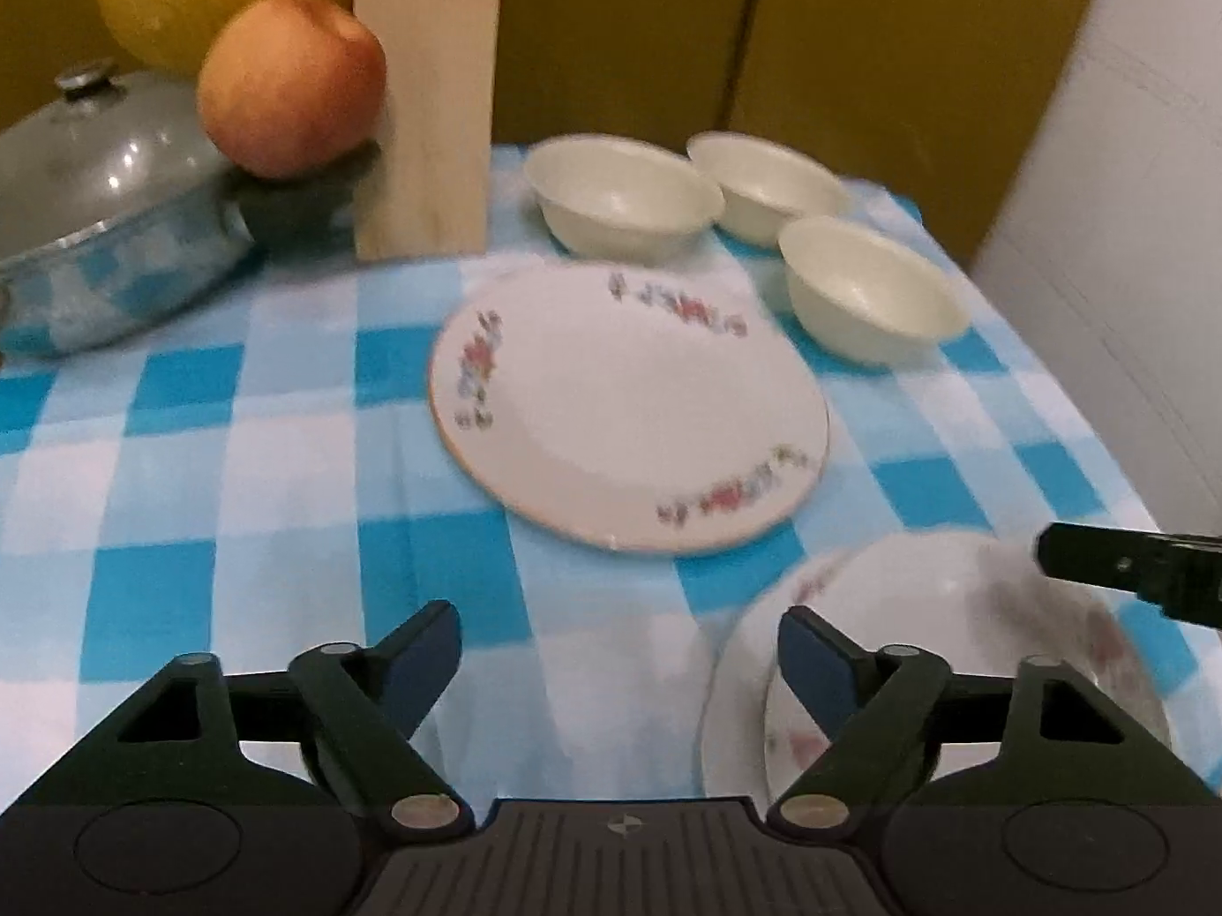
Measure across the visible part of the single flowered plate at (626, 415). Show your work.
Actual span ≈ 16.9 cm
Opposite edges: (428, 391), (828, 427)
Apparent span = √((828 - 428)² + (427 - 391)²) = 402 px
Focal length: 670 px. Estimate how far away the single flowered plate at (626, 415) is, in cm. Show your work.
Depth = focal length · actual span / apparent span = 670 · 16.9 / 402 = 28.2 cm
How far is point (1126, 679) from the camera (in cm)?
20.3
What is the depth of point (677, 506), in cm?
24.4
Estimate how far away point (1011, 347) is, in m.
0.405
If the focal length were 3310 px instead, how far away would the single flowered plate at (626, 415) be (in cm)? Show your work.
Depth = focal length · actual span / apparent span = 3310 · 16.9 / 402 = 139.2 cm
